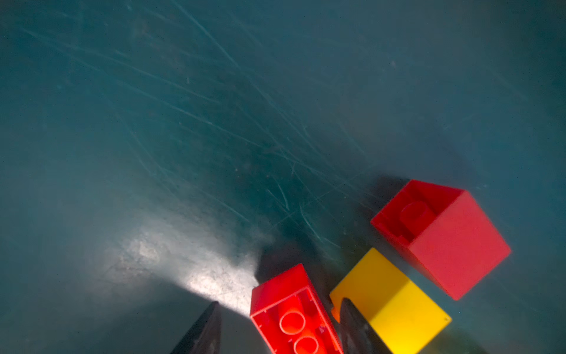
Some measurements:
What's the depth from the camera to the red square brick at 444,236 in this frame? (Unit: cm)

8.1 cm

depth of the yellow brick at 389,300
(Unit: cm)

8.7 cm

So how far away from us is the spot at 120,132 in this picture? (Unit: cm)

9.6 cm

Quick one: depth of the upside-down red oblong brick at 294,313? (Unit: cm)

10.0 cm

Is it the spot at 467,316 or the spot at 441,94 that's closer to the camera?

The spot at 441,94

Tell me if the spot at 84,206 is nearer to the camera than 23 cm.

Yes

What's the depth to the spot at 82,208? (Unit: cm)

10.2 cm

